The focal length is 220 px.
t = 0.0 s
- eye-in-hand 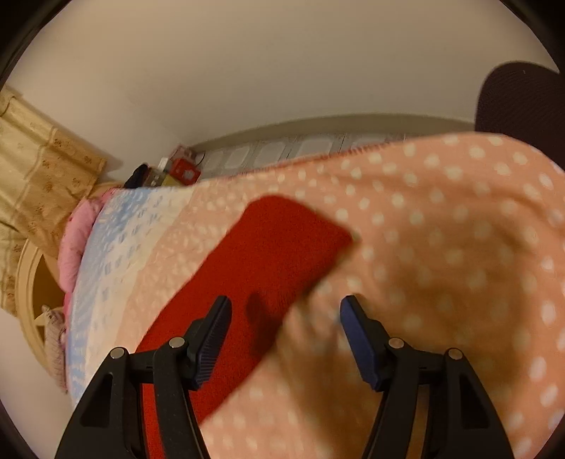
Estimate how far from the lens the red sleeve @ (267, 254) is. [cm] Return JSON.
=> {"answer_cm": 14.4}
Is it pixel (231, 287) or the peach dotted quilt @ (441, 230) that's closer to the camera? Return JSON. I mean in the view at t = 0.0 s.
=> {"answer": "peach dotted quilt @ (441, 230)"}
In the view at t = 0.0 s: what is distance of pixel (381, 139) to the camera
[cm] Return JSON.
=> {"answer_cm": 89.0}
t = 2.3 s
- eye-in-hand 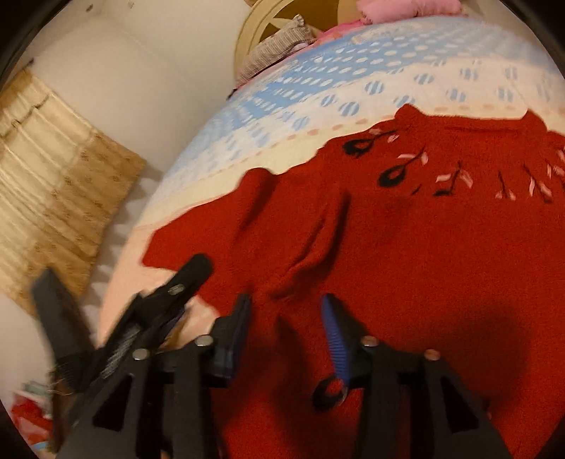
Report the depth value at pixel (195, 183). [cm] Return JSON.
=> {"answer_cm": 42.2}
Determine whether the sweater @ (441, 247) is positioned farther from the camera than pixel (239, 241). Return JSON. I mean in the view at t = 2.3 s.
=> {"answer": false}
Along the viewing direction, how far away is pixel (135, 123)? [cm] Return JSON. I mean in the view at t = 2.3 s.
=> {"answer_cm": 122.2}
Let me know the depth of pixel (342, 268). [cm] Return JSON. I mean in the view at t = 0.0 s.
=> {"answer_cm": 12.1}
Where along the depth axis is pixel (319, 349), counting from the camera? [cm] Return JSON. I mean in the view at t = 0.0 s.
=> {"answer_cm": 10.5}
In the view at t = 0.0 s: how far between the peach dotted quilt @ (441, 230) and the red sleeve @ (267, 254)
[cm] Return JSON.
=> {"answer_cm": 10.8}
